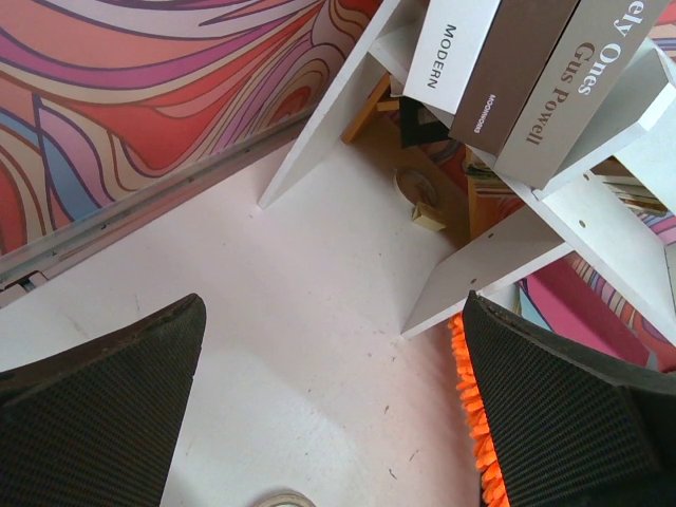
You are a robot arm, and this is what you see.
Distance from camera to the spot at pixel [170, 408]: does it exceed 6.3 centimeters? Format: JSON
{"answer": true}
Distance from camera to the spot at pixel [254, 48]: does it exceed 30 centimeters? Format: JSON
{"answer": true}
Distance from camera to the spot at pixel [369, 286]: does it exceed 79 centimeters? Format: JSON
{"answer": false}
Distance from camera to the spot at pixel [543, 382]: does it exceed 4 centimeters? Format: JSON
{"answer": true}
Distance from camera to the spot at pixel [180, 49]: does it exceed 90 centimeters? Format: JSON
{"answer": false}
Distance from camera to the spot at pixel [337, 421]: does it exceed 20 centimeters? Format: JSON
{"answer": true}
